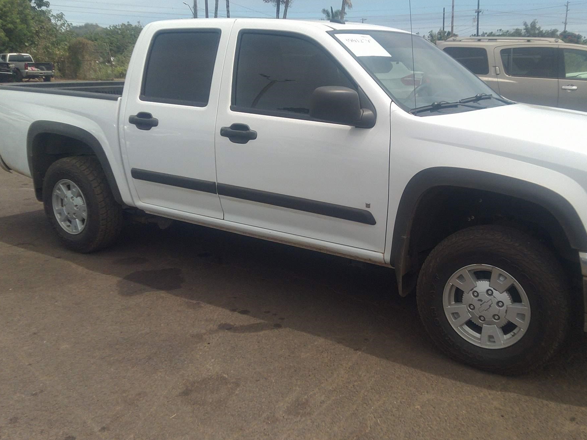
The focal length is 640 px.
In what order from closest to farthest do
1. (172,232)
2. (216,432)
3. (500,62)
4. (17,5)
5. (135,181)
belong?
(216,432)
(135,181)
(172,232)
(500,62)
(17,5)

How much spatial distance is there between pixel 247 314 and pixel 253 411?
117 centimetres

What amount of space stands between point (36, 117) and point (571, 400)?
4646 millimetres

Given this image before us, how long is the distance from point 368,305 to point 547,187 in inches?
66.8

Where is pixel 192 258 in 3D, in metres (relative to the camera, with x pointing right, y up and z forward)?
(-0.84, -0.32, 5.38)

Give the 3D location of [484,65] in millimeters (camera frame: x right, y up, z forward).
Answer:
(3089, 2513, 10054)

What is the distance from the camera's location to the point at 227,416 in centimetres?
308

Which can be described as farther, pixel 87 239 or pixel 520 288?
pixel 87 239

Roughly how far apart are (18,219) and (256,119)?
3.70 metres

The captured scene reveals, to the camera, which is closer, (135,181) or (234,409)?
(234,409)

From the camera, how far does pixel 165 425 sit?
9.94 ft

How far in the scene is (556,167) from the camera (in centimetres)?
304

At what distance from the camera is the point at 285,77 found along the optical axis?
405cm

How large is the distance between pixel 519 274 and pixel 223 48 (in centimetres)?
250

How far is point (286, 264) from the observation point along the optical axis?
17.0 feet

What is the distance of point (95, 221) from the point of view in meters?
5.22

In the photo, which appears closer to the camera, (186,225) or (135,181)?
(135,181)

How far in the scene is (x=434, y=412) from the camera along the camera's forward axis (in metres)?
3.06

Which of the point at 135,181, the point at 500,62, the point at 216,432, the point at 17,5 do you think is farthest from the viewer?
the point at 17,5

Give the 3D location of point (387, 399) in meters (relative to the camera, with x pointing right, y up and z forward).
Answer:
(0.47, -0.90, 3.18)

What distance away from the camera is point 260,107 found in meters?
4.13

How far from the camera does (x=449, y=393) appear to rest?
3228 millimetres

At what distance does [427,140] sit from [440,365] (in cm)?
126
